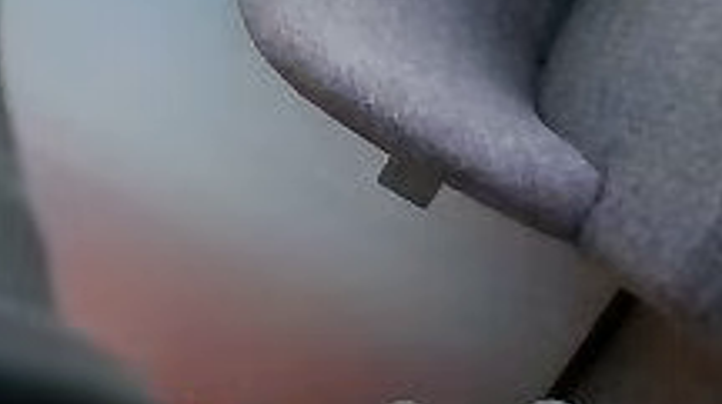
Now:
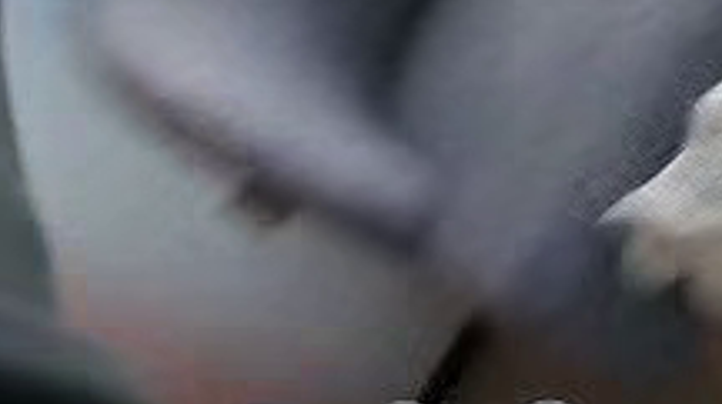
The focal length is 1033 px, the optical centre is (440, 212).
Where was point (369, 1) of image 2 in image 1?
out of view
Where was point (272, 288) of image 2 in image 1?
[421, 265]
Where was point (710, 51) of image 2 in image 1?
out of view
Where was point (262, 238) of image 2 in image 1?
[412, 216]
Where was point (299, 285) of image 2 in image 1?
[446, 263]
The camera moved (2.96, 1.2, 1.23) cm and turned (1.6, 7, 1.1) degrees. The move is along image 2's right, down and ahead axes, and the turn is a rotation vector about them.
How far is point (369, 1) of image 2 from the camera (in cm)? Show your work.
In image 1: out of view, so can't triangulate
Depth ≈ 122.1 cm
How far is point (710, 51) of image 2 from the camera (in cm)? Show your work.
In image 1: out of view, so can't triangulate
Depth ≈ 74.7 cm
